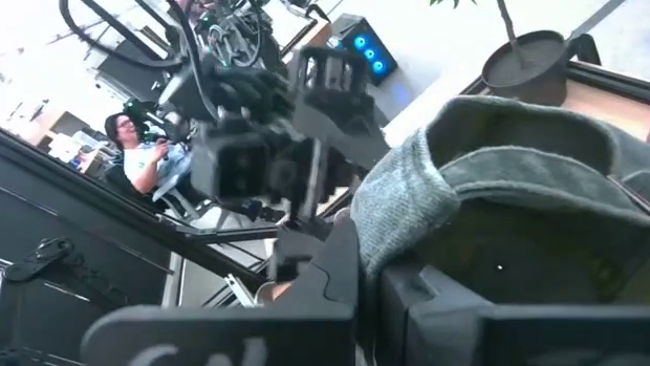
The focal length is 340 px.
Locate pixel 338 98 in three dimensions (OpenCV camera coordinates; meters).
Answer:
(0.009, -0.062, 0.249)

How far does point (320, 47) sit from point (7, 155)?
538 millimetres

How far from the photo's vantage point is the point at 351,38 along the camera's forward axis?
2677mm

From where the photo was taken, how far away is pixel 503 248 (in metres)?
0.122

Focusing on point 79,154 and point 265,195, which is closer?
point 265,195

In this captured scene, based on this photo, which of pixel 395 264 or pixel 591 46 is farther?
pixel 591 46

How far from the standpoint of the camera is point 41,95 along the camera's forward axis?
3.199 m

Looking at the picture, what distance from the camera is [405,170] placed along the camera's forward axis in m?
0.089

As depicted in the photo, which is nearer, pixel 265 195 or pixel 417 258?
pixel 417 258

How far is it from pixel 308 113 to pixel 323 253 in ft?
0.572

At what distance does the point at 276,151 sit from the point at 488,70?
0.493 meters

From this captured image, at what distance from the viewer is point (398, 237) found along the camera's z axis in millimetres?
79

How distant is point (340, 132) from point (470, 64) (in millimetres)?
706

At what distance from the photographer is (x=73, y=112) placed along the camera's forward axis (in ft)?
10.833

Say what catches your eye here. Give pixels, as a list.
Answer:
- hat [493, 203]

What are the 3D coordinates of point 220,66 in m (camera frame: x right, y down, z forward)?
(-0.092, -0.103, 0.300)

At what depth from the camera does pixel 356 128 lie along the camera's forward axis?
0.243m

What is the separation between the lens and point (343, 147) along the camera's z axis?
229 millimetres
